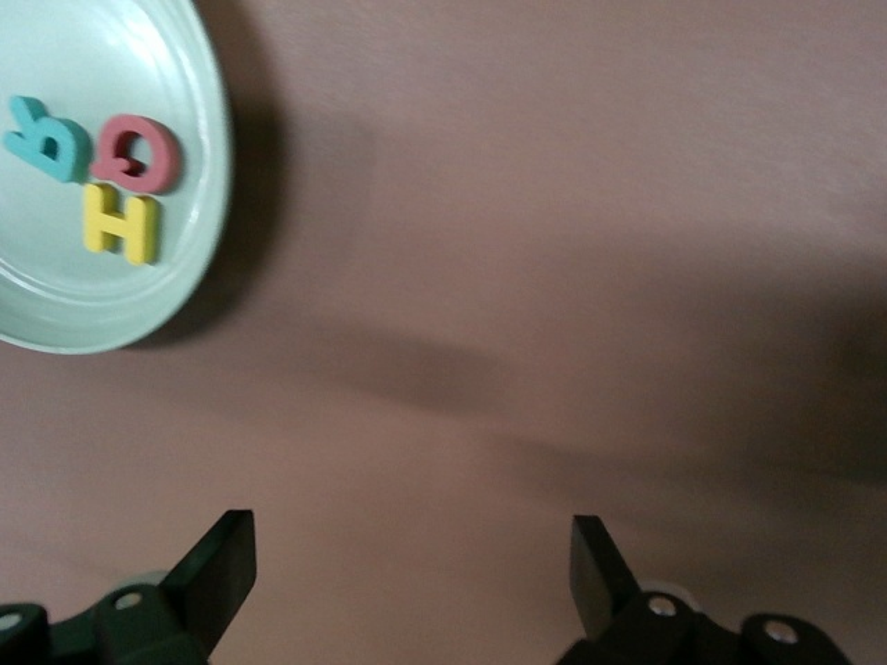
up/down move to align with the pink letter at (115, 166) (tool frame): up by 0.130 metres
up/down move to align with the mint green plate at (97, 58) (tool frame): up by 0.174 metres
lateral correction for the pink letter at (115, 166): left
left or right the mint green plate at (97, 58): left
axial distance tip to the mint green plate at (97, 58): 0.074 metres
